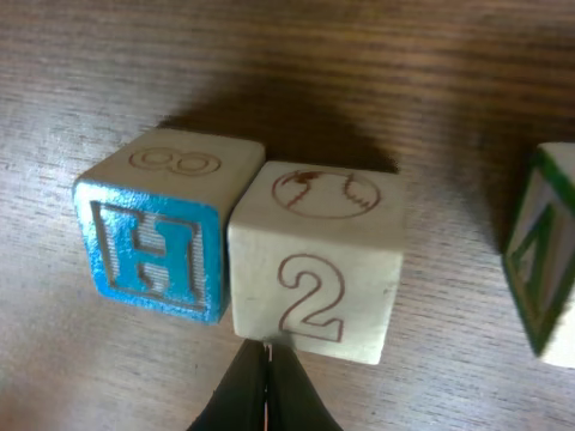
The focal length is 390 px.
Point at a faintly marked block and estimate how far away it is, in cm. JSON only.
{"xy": [157, 195], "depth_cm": 7.0}
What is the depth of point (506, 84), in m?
0.072
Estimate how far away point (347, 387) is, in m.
0.128
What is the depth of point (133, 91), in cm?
9.3
